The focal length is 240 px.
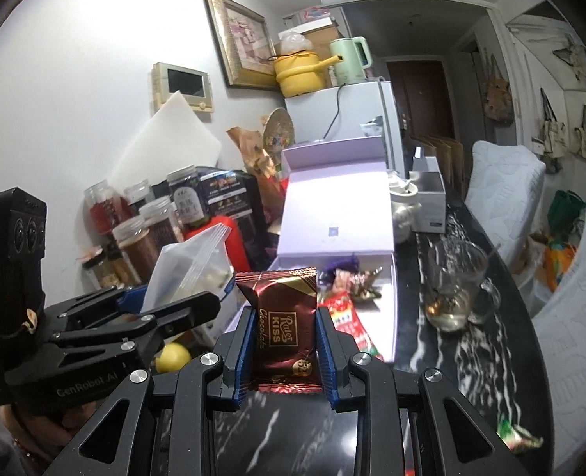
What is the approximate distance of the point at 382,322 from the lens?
326 mm

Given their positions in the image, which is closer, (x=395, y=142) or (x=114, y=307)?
(x=114, y=307)

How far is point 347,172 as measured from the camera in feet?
1.64

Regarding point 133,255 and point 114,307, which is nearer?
point 114,307

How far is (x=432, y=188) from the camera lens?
0.48 meters

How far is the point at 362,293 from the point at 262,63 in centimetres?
110.9

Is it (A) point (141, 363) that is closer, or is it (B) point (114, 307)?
(A) point (141, 363)

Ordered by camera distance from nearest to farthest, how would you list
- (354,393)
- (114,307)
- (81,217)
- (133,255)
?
(354,393), (114,307), (133,255), (81,217)

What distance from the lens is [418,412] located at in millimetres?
58

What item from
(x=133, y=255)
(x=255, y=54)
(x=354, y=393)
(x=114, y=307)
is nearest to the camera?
(x=354, y=393)

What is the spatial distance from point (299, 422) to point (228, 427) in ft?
0.29

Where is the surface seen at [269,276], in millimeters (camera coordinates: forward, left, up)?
(122, 12, -19)

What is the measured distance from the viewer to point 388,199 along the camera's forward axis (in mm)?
433

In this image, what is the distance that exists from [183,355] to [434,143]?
135.6 centimetres

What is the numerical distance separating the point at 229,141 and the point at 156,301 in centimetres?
77.8

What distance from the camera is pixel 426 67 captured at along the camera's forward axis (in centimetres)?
257.7

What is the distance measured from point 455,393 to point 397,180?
1.582 feet

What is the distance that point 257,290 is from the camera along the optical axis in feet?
0.38

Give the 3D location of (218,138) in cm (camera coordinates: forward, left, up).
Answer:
(74.8, 25.2, 34.5)

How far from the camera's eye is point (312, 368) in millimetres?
104

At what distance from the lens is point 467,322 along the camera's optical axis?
27.6 cm

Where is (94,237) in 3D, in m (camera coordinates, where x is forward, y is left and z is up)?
(0.371, 0.408, 0.006)

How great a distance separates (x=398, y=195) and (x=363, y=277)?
0.19 metres
